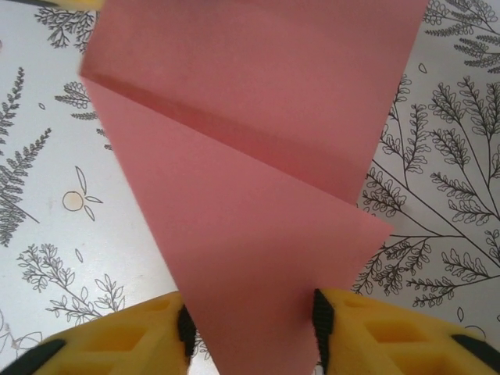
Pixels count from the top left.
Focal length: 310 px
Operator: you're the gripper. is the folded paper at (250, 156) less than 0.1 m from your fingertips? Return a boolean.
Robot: True
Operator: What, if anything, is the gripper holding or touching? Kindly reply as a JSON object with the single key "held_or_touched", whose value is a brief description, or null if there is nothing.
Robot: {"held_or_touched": "folded pink sheet"}
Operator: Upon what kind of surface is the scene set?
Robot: The scene is set on a white surface decorated with black line drawings of leafy plants.
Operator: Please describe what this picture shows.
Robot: A folded pink sheet, apparently of paper, lies over a white surface printed with black botanical drawings, with the yellow and black fingers of a gripper visible at the bottom.
